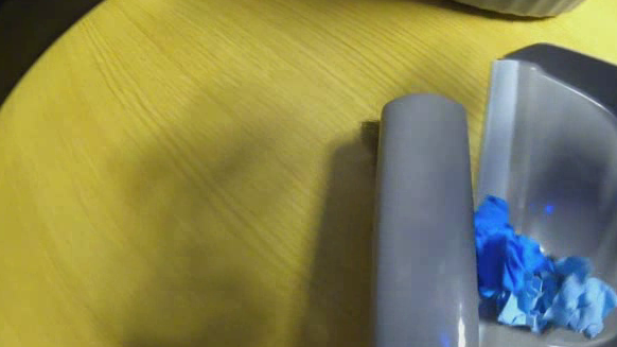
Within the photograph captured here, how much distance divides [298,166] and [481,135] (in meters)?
0.109

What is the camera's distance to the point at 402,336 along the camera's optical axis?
0.088 meters

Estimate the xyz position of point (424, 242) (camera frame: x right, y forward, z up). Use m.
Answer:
(0.037, 0.102, -0.025)

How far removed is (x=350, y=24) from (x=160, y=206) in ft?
0.606

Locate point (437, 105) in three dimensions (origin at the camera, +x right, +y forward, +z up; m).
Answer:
(0.051, 0.132, 0.034)

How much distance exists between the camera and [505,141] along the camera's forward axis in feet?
0.574

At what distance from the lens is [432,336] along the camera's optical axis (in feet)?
0.280

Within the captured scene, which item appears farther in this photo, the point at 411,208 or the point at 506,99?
the point at 506,99

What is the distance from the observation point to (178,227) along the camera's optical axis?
197mm

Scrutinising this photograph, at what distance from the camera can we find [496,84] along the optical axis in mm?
188

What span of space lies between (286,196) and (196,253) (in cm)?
6.6

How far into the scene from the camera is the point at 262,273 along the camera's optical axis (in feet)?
0.590

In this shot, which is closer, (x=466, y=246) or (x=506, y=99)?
(x=466, y=246)

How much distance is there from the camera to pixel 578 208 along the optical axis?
0.152 meters

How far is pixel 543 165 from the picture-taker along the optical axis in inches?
6.53

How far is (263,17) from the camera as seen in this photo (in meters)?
0.243

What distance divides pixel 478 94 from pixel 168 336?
259 millimetres

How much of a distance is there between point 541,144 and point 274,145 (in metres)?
0.161

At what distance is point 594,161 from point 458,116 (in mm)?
117

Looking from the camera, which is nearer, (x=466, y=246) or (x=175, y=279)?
(x=466, y=246)

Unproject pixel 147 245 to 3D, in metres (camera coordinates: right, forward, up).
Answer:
(-0.106, 0.196, -0.043)
